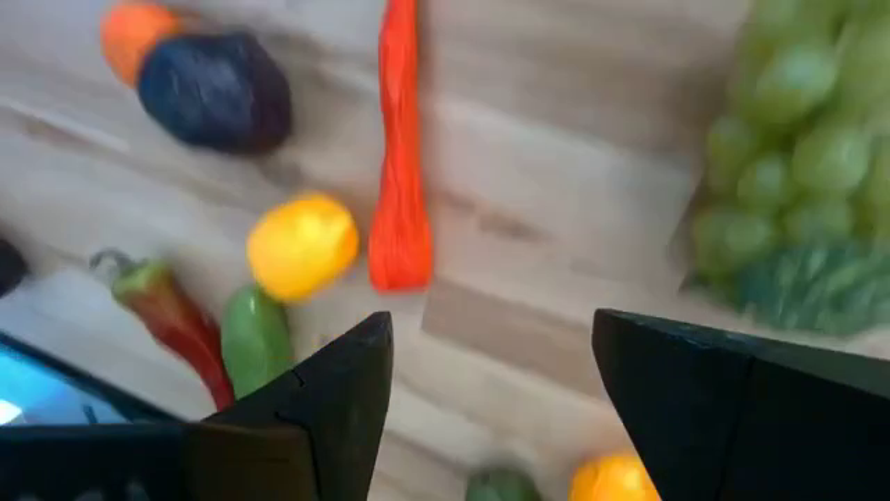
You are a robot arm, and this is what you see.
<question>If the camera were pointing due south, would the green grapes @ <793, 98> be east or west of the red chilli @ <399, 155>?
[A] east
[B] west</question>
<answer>B</answer>
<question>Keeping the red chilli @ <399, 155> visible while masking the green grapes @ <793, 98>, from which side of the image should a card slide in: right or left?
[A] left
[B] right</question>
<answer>B</answer>
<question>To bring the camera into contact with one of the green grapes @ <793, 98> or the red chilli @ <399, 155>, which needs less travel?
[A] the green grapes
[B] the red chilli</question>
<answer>A</answer>
